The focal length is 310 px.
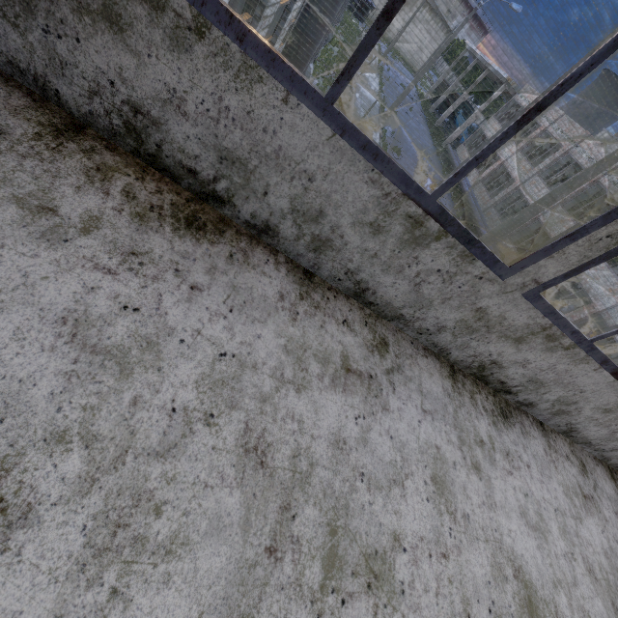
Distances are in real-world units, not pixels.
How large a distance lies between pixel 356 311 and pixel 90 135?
1863 millimetres

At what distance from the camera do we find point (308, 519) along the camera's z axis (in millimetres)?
1311

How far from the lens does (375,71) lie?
3522 cm

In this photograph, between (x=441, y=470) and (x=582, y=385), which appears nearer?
(x=441, y=470)

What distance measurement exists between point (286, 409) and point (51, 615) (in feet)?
3.11

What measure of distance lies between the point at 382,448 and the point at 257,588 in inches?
36.2

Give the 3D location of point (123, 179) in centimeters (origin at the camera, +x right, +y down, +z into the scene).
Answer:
(-96, -67, 160)

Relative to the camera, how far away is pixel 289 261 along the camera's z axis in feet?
6.81

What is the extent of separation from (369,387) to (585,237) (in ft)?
4.80

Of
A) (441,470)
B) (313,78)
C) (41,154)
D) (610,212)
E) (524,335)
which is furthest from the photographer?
(313,78)

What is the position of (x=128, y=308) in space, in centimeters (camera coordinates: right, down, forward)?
(-76, 0, 130)

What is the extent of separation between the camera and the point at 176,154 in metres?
1.68

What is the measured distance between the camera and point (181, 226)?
167cm

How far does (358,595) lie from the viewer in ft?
4.21

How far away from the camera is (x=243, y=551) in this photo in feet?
3.67

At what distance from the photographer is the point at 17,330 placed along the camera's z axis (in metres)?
1.04

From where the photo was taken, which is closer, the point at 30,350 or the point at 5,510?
the point at 5,510

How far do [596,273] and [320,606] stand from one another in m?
22.5

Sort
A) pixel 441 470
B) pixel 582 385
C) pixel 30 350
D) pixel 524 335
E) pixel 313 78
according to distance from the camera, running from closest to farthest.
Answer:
pixel 30 350 < pixel 441 470 < pixel 524 335 < pixel 582 385 < pixel 313 78

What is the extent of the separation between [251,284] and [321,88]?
22.3m

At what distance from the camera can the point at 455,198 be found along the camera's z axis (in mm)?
26547

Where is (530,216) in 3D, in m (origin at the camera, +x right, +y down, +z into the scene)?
(6.48, -2.70, 9.04)

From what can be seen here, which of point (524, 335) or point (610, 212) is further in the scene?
point (524, 335)
